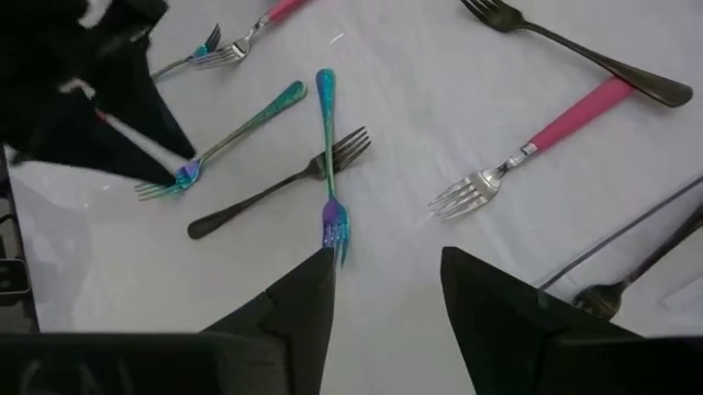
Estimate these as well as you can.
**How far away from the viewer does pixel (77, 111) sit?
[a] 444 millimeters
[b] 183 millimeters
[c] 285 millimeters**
[b] 183 millimeters

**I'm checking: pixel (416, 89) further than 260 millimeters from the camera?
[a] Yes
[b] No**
[a] Yes

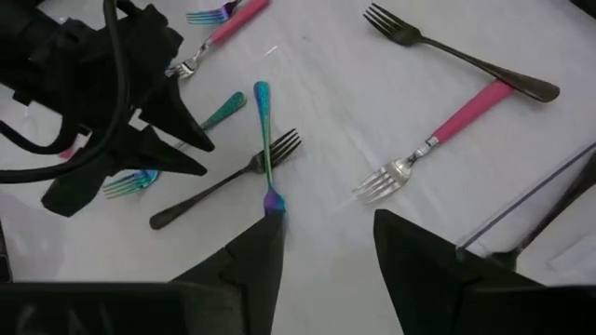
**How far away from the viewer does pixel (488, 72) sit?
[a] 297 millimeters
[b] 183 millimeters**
[a] 297 millimeters

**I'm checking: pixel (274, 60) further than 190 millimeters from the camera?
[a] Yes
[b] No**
[a] Yes

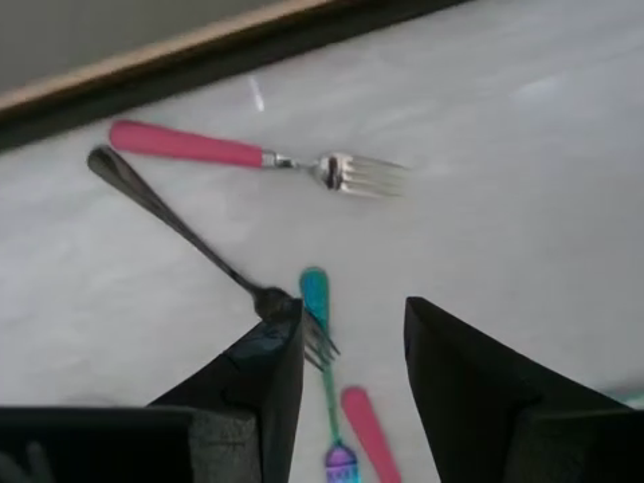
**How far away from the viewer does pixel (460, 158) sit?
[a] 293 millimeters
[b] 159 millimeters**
[a] 293 millimeters

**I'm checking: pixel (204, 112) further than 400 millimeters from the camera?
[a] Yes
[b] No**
[b] No

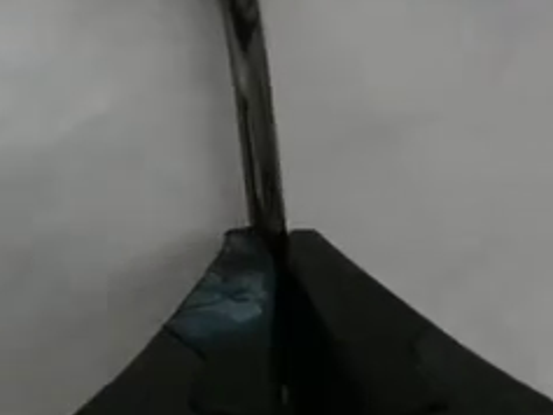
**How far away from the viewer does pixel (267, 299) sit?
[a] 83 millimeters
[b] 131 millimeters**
[a] 83 millimeters

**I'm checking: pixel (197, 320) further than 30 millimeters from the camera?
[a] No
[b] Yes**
[b] Yes

